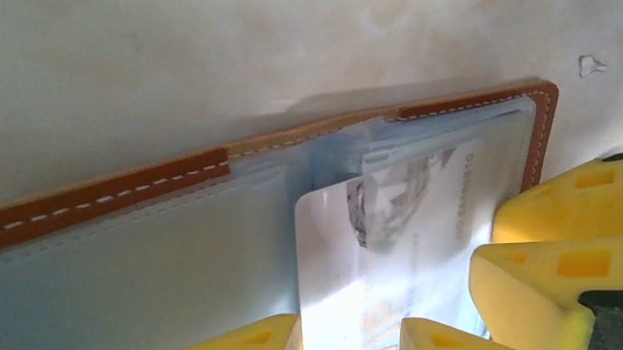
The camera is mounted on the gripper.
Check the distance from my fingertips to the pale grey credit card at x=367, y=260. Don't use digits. Two centimetres.
